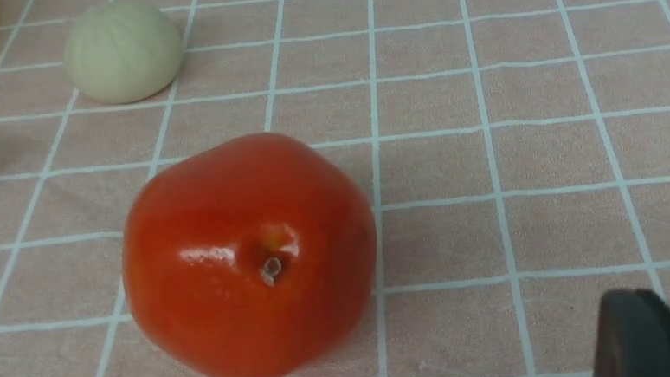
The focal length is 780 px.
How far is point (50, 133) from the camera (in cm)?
36.7
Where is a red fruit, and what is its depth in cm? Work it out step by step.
Position in the image: (249, 257)
Opposite edges: (134, 318), (366, 202)
Span in the image = √((366 − 134)² + (318 − 202)²) = 259 px
Physical span ≈ 7.8 cm
Depth = focal length × physical span ÷ span in the image = 780 × 7.8 ÷ 259 = 23.5 cm
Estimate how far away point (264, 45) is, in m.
0.403
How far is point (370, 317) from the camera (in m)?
0.281
